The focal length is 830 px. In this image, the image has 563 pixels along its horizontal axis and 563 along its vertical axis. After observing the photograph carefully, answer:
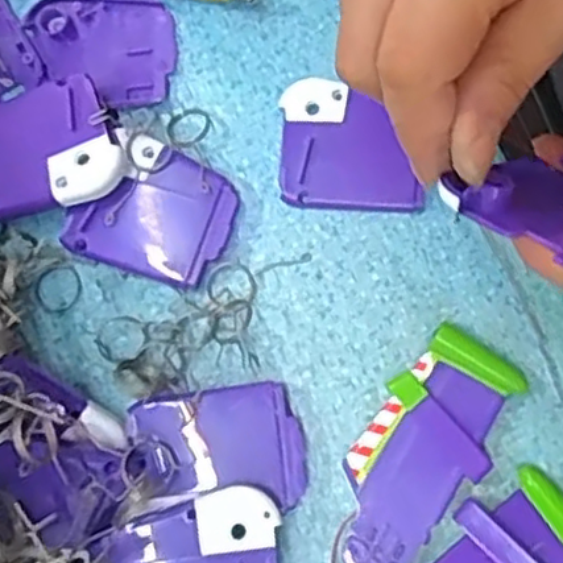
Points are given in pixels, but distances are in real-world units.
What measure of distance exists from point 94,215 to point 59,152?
27 mm

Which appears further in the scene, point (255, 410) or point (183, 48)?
point (183, 48)

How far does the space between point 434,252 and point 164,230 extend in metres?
0.105

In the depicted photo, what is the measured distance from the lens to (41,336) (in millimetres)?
333

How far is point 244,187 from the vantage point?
1.094 feet

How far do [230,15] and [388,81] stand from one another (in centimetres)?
15.5

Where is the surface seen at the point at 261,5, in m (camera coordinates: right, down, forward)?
(-0.009, -0.116, 0.341)

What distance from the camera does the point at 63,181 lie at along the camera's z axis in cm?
31.4

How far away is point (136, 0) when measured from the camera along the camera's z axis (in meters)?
0.343

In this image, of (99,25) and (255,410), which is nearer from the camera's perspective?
(255,410)

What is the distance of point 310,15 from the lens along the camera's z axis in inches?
13.35

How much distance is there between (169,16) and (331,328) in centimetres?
14.6

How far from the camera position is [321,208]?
0.327 metres

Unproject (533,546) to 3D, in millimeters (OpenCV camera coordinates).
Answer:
(86, 89, 292)

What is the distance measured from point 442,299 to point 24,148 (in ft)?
0.559

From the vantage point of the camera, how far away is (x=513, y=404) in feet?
1.017

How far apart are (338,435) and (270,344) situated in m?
0.042

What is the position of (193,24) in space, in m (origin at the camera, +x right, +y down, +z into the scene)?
(-0.037, -0.108, 0.342)

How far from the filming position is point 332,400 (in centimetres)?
31.7

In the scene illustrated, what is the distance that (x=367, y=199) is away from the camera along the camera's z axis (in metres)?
0.323
